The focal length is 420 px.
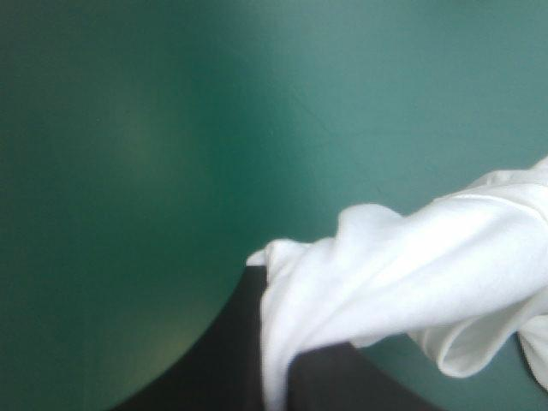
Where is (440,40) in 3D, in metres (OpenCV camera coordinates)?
(0.142, -0.120, 0.356)

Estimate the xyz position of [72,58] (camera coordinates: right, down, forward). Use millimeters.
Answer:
(-198, -126, 427)

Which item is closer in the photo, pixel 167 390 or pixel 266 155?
pixel 167 390

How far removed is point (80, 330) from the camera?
356 millimetres

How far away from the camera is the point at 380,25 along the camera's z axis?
0.370m

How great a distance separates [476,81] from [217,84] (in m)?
0.218

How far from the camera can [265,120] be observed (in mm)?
370

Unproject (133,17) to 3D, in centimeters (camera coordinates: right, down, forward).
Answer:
(-13.7, -16.7, 42.6)

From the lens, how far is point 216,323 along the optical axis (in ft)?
0.282

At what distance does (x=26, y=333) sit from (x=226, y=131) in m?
0.244

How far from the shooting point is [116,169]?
0.387 metres

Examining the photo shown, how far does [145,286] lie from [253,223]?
0.344ft

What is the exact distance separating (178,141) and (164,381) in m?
0.330

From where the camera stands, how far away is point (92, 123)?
1.326 feet

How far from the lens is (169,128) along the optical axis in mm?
387

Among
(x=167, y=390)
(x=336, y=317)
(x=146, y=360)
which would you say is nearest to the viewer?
(x=167, y=390)

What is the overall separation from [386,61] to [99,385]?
0.355m

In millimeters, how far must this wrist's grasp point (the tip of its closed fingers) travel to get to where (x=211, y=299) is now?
234

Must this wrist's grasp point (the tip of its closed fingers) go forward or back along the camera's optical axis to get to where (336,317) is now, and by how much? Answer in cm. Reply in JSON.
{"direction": "back", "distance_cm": 3.0}

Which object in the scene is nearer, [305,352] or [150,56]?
[305,352]

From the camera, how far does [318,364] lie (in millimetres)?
71

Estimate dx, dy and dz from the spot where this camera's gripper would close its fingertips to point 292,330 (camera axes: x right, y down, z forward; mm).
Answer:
(3, -3, -37)

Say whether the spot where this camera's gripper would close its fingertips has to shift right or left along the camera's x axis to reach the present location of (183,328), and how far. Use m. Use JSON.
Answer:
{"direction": "left", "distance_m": 0.071}

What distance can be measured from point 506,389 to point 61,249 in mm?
363

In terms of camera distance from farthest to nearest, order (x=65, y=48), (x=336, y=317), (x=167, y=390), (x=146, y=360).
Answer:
1. (x=65, y=48)
2. (x=146, y=360)
3. (x=336, y=317)
4. (x=167, y=390)

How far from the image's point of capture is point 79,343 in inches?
13.93
